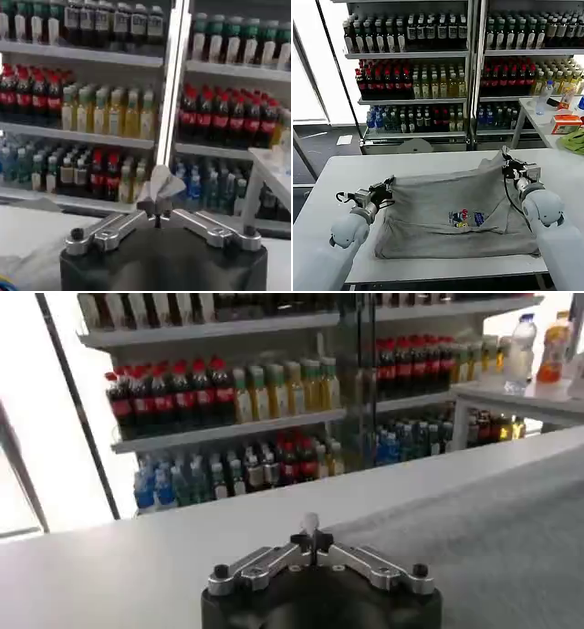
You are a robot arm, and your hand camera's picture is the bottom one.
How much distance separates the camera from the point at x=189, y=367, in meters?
Roughly 1.167 m.
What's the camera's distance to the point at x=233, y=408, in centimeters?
It's 114.5 cm away.
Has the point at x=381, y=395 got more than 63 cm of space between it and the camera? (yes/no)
yes
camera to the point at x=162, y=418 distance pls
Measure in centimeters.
The point at x=162, y=418 sits about 108.7 cm away.
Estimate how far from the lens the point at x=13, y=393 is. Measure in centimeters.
It's roughly 148.5 cm from the lens.
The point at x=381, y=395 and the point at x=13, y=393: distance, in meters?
~1.775 m
